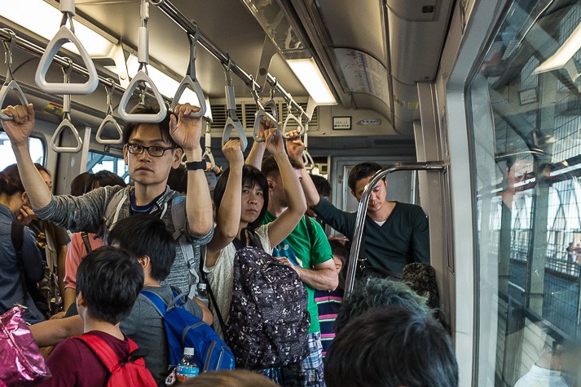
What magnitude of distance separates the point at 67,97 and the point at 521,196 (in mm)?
2391

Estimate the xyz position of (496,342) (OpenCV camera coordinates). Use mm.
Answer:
(841, 606, 2594)

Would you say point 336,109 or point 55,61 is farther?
point 336,109

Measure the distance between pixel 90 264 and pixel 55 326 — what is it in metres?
0.38

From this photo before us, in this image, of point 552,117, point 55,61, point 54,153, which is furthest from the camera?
point 54,153

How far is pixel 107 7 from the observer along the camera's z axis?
4567 millimetres

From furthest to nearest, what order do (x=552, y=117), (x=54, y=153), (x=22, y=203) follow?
(x=54, y=153)
(x=22, y=203)
(x=552, y=117)

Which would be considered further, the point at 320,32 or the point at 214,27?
the point at 214,27

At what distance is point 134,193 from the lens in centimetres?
262

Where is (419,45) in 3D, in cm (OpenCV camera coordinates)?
(63, -72, 309)

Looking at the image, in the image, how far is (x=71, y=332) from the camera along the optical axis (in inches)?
86.9

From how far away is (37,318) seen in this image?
130 inches

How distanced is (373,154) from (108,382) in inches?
276

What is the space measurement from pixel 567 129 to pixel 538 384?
770mm

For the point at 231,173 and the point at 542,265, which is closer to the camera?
the point at 542,265

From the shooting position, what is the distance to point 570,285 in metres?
1.40

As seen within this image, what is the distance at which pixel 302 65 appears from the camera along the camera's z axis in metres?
4.82

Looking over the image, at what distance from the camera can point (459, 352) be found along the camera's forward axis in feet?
9.81

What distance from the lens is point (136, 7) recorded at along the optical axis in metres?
4.55

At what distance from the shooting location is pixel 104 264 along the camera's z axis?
198 centimetres

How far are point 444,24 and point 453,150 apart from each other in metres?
0.55

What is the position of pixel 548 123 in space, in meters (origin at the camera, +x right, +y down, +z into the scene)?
(0.65, -0.18, 1.59)

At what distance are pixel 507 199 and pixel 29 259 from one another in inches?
91.7
